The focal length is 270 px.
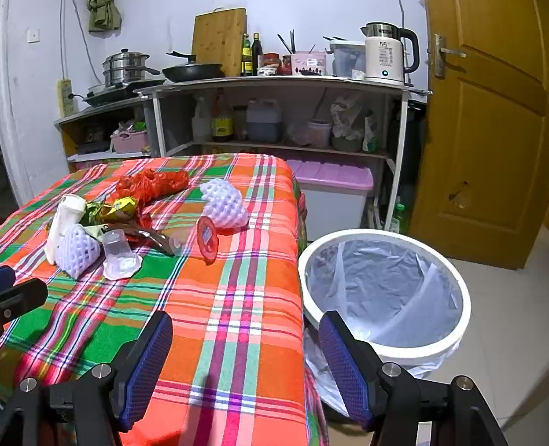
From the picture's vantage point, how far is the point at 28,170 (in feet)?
3.315

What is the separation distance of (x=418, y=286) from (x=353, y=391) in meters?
0.379

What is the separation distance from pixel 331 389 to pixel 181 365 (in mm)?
203

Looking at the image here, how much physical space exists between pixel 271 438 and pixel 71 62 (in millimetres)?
1895

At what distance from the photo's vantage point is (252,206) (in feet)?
1.260

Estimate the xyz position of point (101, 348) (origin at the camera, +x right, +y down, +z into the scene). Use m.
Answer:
(-0.132, 0.096, 0.162)

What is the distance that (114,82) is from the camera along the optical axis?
1.094 meters

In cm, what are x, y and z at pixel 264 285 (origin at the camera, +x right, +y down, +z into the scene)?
(-0.8, 5.7, 24.0)

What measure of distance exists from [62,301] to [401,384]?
0.923 ft

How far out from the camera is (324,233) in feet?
3.884

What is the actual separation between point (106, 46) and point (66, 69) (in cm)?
40.7

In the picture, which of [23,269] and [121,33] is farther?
[121,33]

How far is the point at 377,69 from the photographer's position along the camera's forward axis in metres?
0.784

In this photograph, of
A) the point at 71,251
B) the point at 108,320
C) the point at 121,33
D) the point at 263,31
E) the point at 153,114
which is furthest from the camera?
the point at 121,33

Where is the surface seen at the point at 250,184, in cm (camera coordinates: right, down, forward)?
(-4.0, -6.6, 46.1)

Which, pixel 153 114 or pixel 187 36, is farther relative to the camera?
pixel 187 36

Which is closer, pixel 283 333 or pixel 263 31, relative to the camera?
pixel 283 333

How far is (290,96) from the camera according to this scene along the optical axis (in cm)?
129.5

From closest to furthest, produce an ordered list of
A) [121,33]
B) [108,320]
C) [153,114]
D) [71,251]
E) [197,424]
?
[197,424] → [108,320] → [71,251] → [153,114] → [121,33]

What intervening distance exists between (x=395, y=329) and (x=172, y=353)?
0.377m

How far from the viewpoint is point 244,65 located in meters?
1.216

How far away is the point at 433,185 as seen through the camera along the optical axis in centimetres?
101.0

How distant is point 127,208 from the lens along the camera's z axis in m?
0.304
